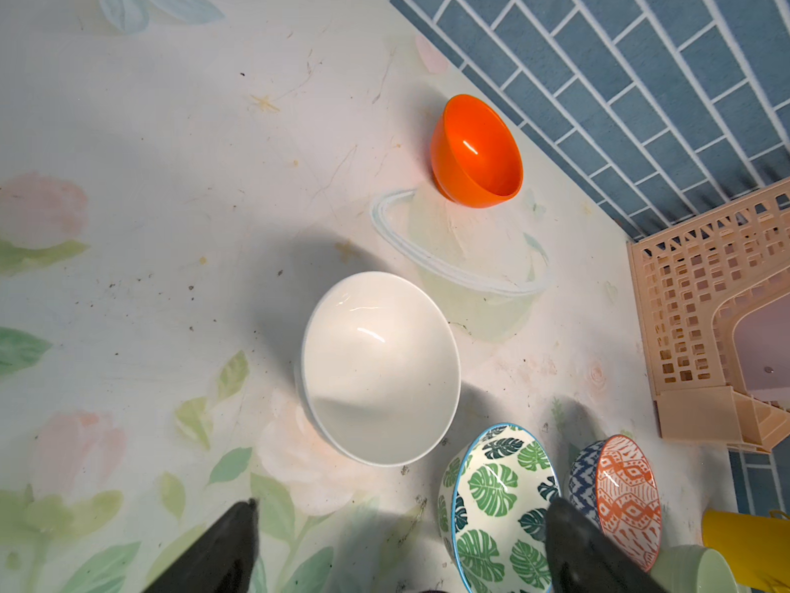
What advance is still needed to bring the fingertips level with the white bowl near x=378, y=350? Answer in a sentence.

Ignoring sideways offset, the white bowl near x=378, y=350 is ahead of the fingertips along the gripper's pointing direction by 6.7 inches.

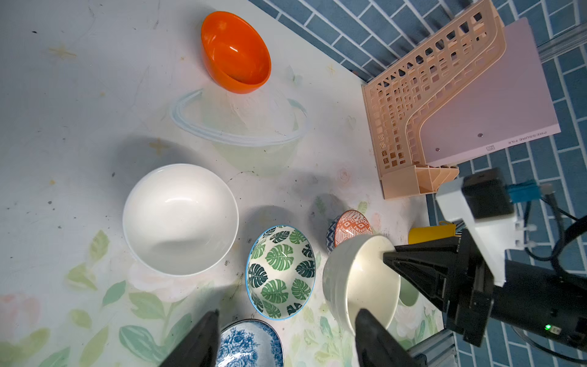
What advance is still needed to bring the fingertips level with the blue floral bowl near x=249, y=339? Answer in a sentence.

Ignoring sideways offset, the blue floral bowl near x=249, y=339 is ahead of the fingertips along the gripper's pointing direction by 4.5 inches.

